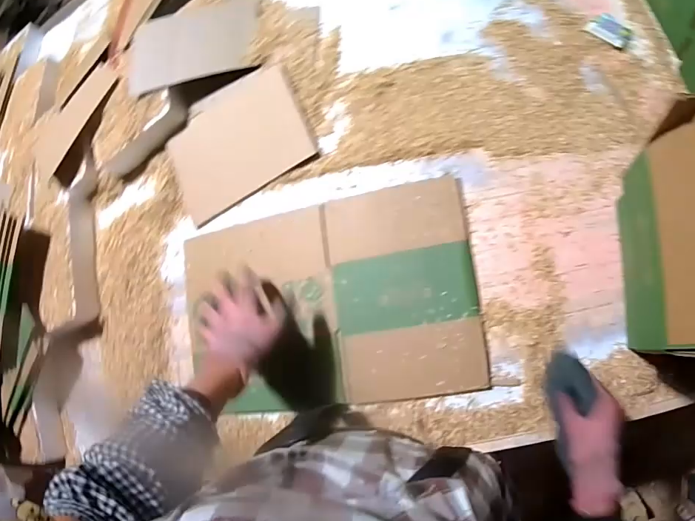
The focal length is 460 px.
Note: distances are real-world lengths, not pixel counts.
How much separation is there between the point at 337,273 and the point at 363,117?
223 millimetres

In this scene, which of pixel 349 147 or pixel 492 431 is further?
pixel 349 147

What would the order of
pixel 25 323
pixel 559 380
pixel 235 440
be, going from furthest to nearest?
pixel 25 323, pixel 235 440, pixel 559 380

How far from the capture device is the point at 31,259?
2.273ft

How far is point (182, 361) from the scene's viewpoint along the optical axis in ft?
2.18

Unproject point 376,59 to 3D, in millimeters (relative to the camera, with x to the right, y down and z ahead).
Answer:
(38, -299, 629)

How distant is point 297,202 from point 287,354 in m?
0.76

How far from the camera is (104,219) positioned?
0.76 metres

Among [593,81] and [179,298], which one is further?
[179,298]

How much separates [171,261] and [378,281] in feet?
1.14

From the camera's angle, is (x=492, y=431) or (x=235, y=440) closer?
(x=492, y=431)

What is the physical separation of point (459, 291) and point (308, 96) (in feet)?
1.19

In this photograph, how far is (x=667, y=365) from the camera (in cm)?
44.6

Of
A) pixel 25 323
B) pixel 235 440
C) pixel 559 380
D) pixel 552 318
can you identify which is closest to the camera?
pixel 559 380

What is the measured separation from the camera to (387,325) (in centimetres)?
56.3

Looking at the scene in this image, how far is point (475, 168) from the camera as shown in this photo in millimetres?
564

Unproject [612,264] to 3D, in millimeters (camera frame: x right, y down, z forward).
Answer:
(321, 0, 486)

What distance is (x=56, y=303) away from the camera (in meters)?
0.70

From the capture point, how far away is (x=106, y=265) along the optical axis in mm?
728

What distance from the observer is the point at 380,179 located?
599 mm

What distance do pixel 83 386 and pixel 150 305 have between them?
0.801ft

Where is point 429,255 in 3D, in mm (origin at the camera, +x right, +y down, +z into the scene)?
(102, -6, 558)

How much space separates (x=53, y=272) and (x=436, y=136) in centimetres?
68.8
